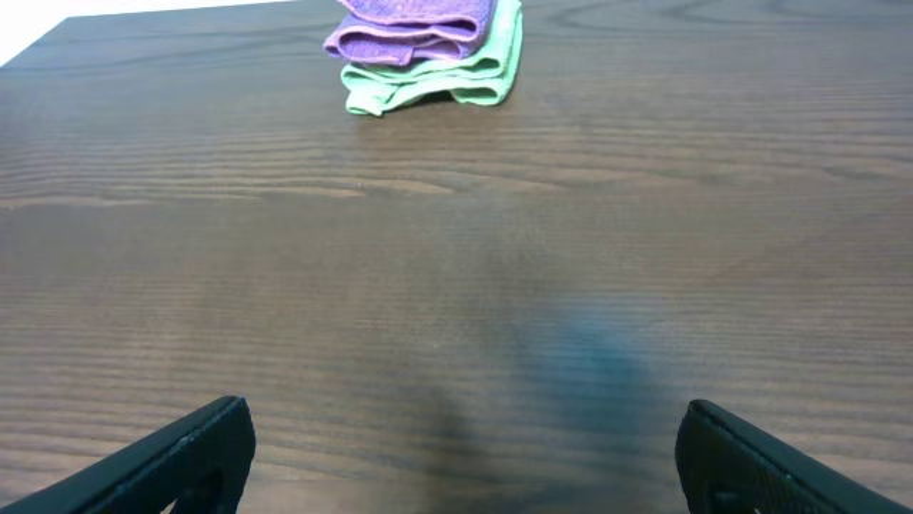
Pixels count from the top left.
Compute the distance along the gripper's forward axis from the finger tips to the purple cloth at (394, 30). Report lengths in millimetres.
315mm.

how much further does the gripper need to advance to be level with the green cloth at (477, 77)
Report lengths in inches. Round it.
12in.

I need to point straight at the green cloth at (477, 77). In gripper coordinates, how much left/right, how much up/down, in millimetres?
Right 14mm; up 39mm.

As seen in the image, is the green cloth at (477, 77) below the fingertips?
No.

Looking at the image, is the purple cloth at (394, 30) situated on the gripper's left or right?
Left.

